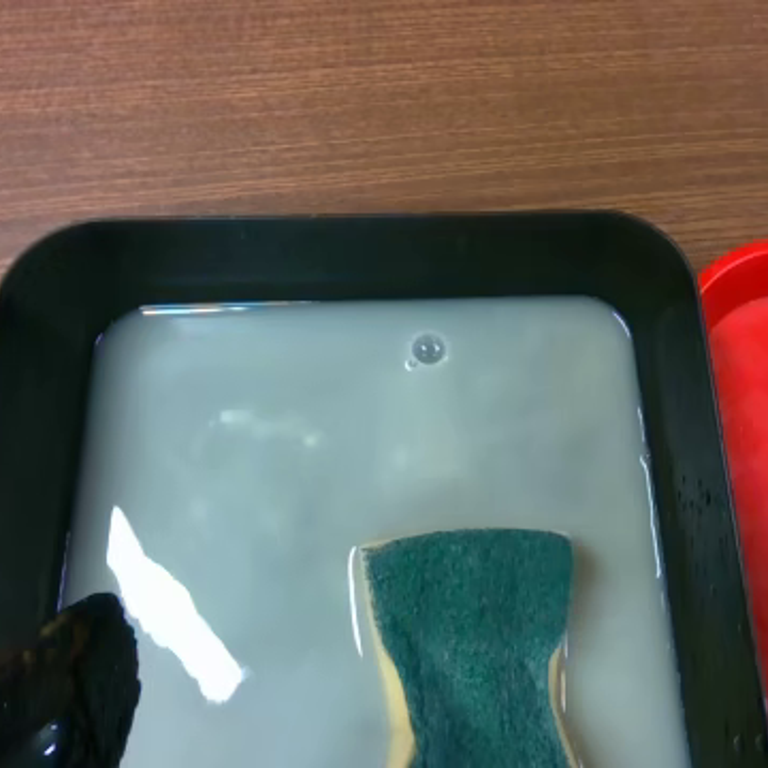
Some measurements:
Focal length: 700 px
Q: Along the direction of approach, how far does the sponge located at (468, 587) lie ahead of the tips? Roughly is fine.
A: 6 centimetres.
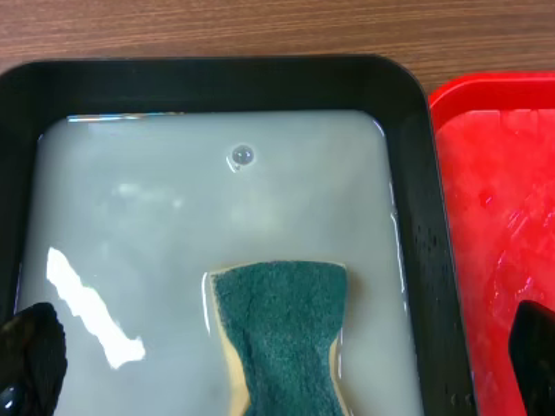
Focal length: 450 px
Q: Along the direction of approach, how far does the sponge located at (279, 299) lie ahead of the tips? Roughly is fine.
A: 7 centimetres.
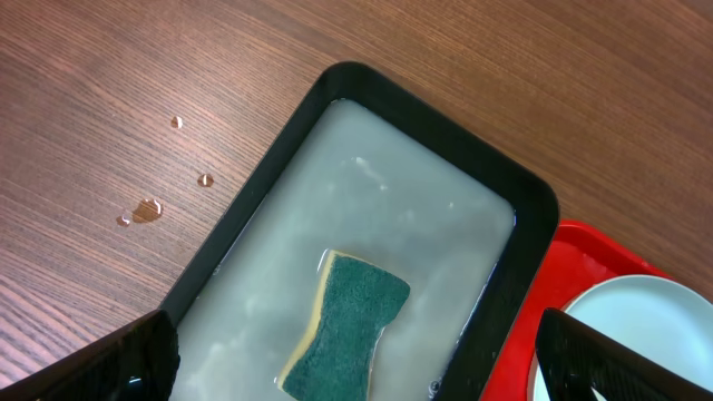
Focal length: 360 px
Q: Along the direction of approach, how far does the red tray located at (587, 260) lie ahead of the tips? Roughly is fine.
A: 16 centimetres.
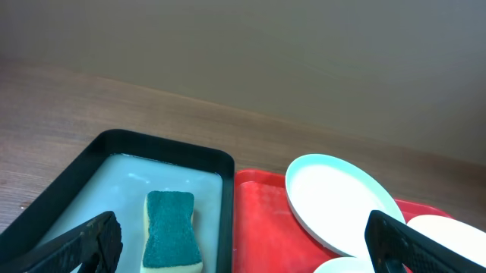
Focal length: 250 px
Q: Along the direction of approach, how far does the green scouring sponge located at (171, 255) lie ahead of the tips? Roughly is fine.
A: 8 centimetres.
